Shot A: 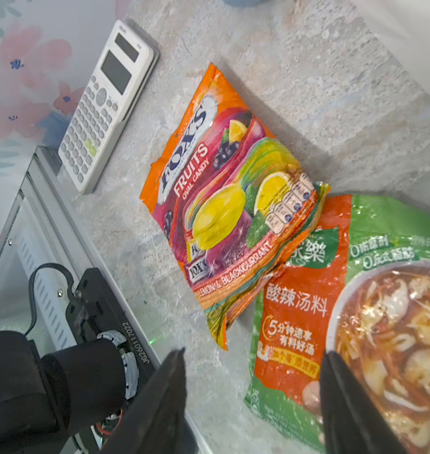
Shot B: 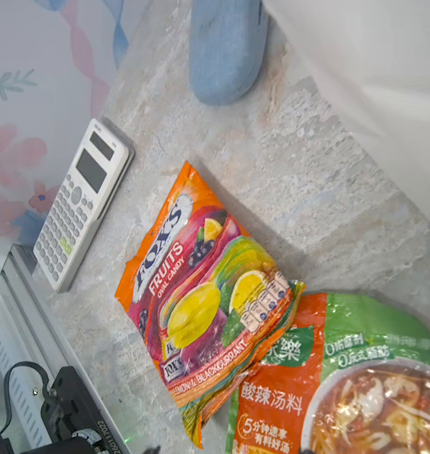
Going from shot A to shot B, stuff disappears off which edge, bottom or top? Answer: Bottom.
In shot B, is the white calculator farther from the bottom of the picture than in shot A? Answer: No.
